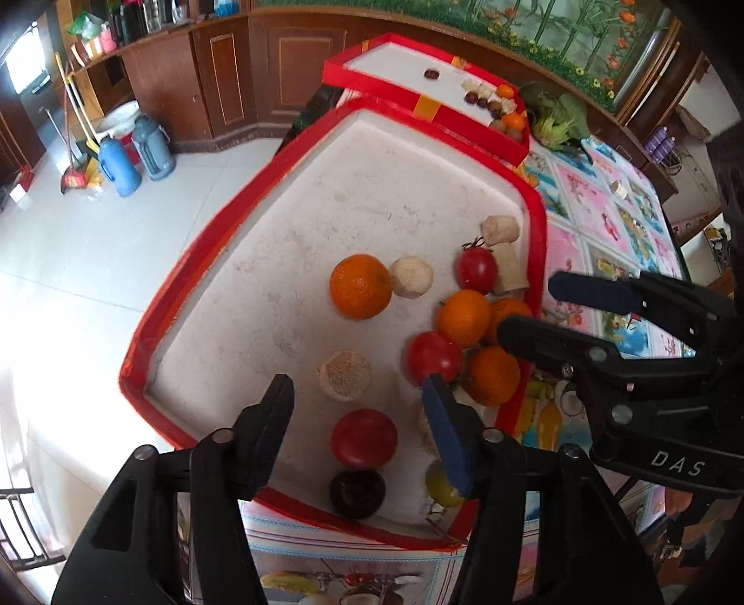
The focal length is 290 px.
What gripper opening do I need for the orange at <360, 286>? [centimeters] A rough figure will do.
That'd be about 3 cm.

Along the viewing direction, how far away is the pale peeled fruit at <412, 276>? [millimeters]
Roughly 167 mm.

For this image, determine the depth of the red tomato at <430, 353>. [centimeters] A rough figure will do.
It's roughly 14 cm from the lens.

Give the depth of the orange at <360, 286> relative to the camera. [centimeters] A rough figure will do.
Maybe 15 cm.

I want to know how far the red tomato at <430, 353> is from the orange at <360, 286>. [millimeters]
It's about 50 mm.

